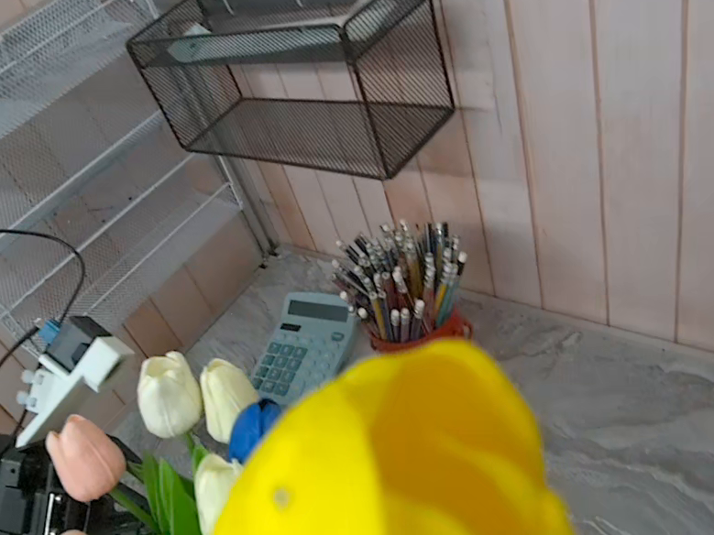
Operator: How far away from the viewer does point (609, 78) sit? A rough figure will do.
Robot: about 53 cm
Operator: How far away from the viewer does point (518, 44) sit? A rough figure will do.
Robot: about 57 cm
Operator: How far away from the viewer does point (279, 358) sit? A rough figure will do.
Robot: about 80 cm
